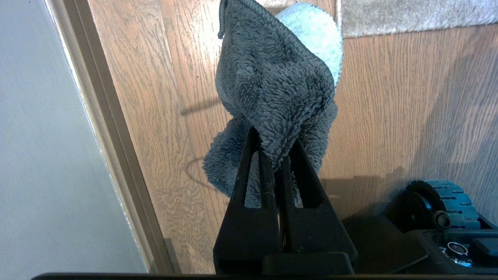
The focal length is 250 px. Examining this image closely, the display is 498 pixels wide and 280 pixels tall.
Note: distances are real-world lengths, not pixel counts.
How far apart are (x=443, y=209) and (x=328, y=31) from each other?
44.3cm

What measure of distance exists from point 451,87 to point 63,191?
2.164ft

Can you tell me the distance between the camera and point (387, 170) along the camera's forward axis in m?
0.53

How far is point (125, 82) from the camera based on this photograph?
46.4cm

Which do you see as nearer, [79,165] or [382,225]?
[79,165]

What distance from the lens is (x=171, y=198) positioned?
1.885 ft

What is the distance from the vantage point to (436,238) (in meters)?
0.37

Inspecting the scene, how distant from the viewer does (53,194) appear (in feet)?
1.12

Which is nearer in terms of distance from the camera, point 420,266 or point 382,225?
point 420,266

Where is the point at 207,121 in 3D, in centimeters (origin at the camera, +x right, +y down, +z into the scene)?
(-8.3, -4.6, 49.5)

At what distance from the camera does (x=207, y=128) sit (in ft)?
1.65

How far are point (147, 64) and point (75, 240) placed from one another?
0.31m

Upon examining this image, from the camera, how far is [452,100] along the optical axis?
0.47 meters

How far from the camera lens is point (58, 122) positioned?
1.166 feet

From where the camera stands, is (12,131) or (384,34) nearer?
(12,131)

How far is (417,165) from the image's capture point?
0.52 m

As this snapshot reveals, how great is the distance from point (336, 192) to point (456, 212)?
20.5 cm

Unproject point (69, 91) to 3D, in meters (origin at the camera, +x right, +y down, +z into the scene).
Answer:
(-0.271, -0.080, 0.379)

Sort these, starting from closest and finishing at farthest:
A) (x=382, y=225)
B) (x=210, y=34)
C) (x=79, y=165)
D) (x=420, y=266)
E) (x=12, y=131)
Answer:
(x=12, y=131) < (x=420, y=266) < (x=79, y=165) < (x=210, y=34) < (x=382, y=225)

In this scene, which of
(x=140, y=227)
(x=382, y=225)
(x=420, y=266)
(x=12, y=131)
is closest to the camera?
(x=12, y=131)

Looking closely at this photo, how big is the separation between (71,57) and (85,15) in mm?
80

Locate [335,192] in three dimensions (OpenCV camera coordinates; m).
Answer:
(0.188, 0.105, 0.558)

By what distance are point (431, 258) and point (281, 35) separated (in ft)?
1.21
